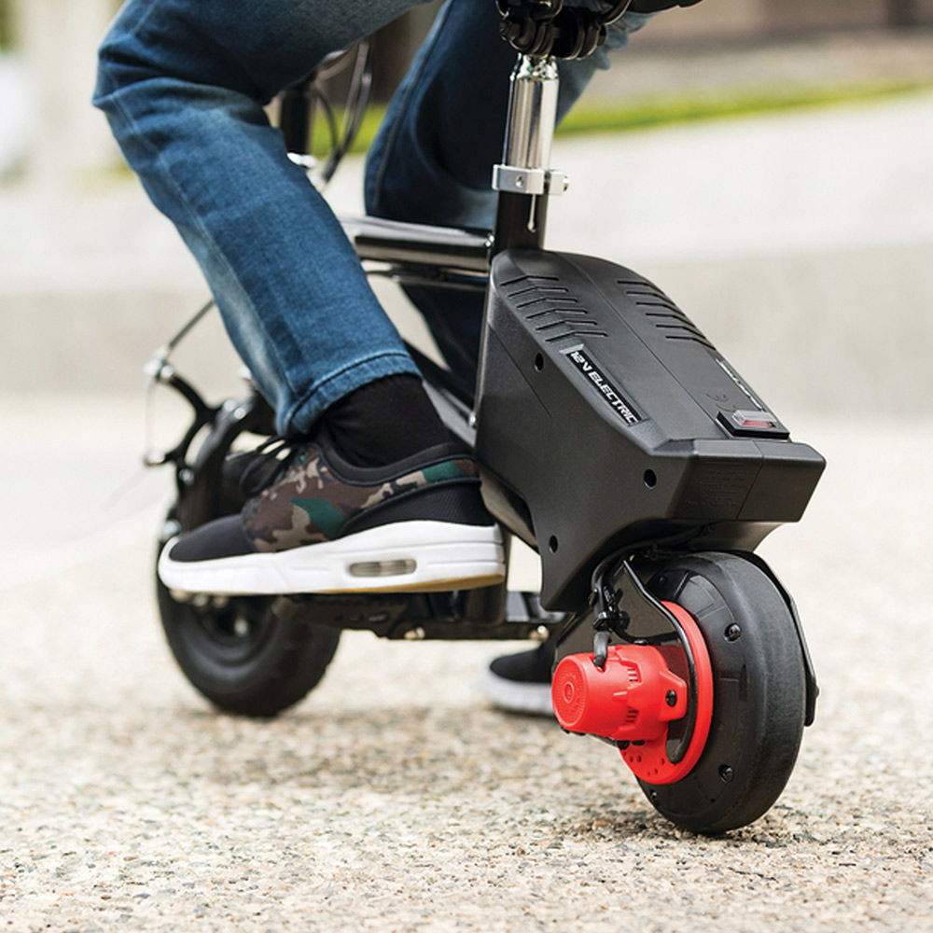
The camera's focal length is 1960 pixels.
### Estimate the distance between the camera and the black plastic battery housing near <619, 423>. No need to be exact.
around 1.5 m

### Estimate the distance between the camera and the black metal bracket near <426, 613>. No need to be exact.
around 1.7 m

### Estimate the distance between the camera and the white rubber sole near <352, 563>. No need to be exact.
around 1.6 m

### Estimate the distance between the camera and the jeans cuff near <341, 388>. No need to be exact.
around 1.6 m

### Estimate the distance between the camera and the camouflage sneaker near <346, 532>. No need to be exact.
around 1.6 m

